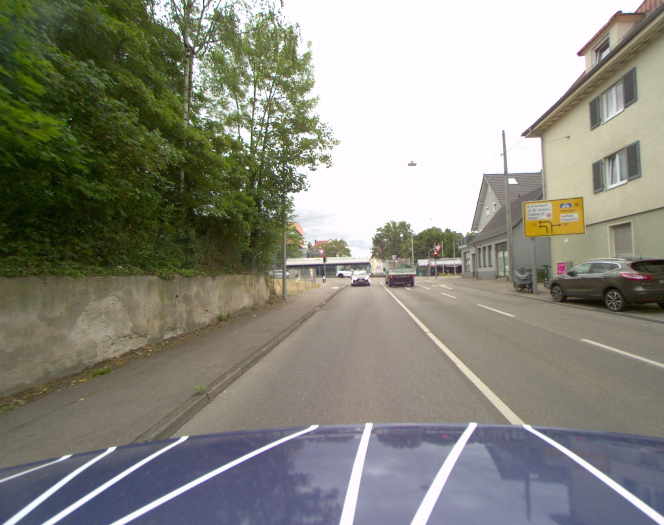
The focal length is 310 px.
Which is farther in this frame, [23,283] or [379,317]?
[379,317]

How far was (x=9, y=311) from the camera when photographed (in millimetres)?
4431

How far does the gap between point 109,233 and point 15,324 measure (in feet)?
7.02

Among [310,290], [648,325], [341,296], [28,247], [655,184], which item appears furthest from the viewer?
[310,290]

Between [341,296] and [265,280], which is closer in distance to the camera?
[265,280]

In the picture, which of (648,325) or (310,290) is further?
(310,290)

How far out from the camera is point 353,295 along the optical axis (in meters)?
19.2

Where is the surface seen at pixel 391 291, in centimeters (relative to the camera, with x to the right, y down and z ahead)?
(409, 192, 1991)

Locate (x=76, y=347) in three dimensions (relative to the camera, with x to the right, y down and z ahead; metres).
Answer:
(-3.86, 1.32, 5.26)

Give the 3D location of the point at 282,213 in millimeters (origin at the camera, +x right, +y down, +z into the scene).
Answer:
(-2113, -2235, 14522)

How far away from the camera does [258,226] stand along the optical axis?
43.8 feet

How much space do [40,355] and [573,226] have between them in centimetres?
1711

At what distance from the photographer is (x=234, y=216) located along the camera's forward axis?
9.60 meters

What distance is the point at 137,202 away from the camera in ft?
19.1

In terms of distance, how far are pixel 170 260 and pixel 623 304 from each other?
1226 cm

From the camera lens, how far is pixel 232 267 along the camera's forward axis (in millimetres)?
11016

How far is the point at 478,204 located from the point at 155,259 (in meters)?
38.0

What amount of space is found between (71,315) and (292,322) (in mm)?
5386

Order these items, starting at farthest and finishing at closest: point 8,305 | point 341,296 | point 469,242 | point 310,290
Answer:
point 469,242
point 310,290
point 341,296
point 8,305

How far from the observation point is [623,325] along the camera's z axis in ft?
22.7

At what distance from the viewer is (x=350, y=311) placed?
39.2ft

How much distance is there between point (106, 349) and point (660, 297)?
501 inches

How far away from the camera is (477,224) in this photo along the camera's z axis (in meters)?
38.8
